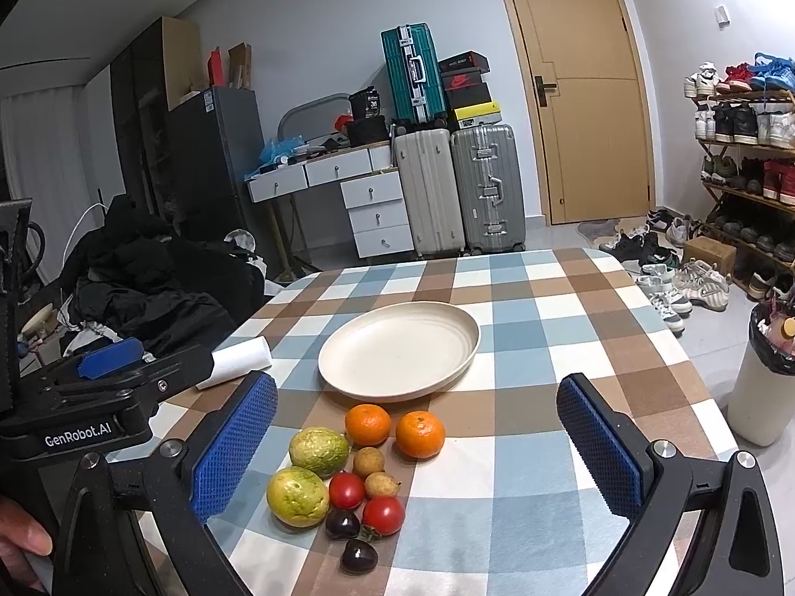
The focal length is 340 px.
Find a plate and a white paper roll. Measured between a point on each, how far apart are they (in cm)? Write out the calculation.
Plate: pixel (396, 353), depth ≈ 43.6 cm
White paper roll: pixel (242, 358), depth ≈ 43.7 cm
Difference across the image ≈ 22.5 cm
Depth difference = 43.7 - 43.6 = 0.1 cm
Total distance = sqrt(difference across the image^2 + depth difference^2) = sqrt(22.5^2 + 0.1^2) = 22.5 cm
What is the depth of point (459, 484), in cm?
24.3
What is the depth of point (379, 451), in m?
0.269
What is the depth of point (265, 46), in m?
2.003
